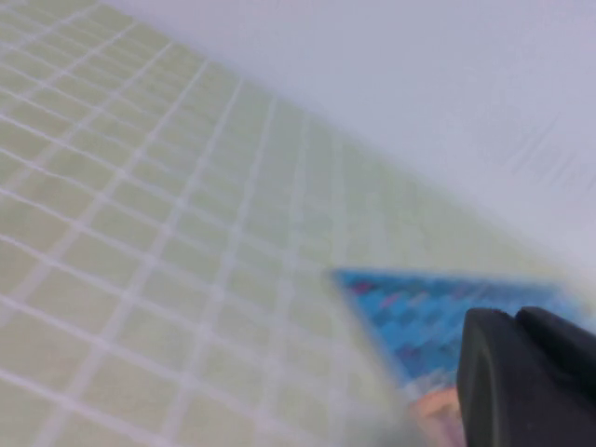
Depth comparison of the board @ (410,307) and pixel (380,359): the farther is the board @ (410,307).
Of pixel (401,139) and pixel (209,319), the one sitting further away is pixel (401,139).
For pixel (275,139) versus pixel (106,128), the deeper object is pixel (275,139).
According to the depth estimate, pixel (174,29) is 0.746 m from the camera.
